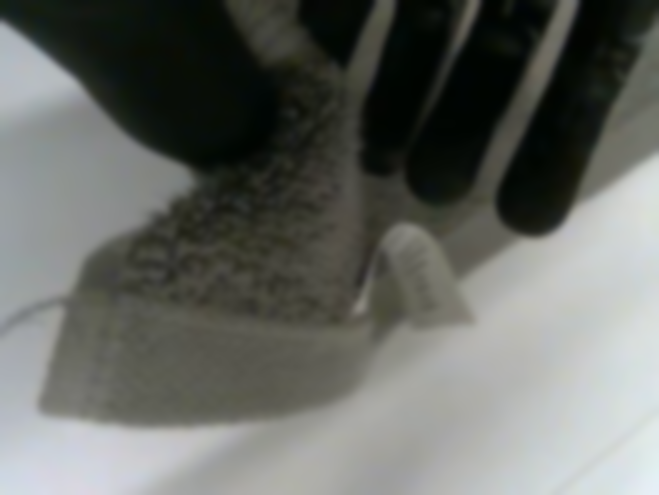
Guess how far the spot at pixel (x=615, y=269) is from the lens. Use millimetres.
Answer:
218
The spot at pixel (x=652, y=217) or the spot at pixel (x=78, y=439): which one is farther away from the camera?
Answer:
spot at pixel (x=652, y=217)
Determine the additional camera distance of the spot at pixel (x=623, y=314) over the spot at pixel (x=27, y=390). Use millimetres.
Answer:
43
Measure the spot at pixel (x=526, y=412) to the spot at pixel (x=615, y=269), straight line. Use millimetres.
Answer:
68
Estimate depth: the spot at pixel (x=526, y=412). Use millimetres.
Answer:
204
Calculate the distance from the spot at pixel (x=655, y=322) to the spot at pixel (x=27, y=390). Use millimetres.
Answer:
228
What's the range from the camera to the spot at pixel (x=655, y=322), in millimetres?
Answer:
223
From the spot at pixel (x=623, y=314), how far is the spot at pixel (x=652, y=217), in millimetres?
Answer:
43
